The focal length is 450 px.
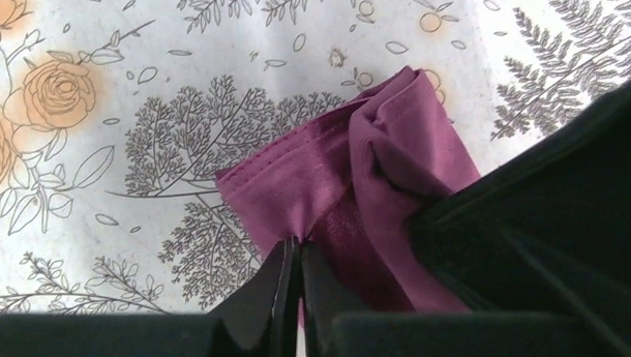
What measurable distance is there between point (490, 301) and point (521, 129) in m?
0.108

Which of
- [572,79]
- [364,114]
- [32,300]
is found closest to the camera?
[364,114]

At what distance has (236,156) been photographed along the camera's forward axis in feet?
0.558

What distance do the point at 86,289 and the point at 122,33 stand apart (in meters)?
0.098

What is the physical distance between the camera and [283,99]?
0.173 metres

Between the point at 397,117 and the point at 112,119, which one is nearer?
the point at 397,117

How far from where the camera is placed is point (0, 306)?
15.9 centimetres

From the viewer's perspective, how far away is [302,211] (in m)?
0.142

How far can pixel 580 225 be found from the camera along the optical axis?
7.2cm

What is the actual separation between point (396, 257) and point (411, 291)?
0.038ft

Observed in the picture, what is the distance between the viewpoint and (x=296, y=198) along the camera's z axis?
0.142m

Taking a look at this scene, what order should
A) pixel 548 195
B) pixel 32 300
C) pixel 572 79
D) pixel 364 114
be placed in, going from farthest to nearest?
pixel 572 79 → pixel 32 300 → pixel 364 114 → pixel 548 195

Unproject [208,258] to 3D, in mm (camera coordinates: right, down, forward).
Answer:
(-41, 30, 167)

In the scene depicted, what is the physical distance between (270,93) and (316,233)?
0.062 m

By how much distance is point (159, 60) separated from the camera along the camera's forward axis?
6.65 inches

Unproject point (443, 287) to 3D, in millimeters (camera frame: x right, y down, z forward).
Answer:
(34, 29, 120)

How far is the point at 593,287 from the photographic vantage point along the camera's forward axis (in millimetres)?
71

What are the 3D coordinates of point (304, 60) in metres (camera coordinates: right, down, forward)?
(-0.004, -0.046, 0.174)

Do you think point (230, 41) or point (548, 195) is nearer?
point (548, 195)

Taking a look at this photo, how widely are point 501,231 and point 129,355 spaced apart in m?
0.075

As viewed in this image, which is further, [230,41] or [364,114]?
[230,41]

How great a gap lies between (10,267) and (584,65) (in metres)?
0.239

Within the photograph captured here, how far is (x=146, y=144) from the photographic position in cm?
16.7
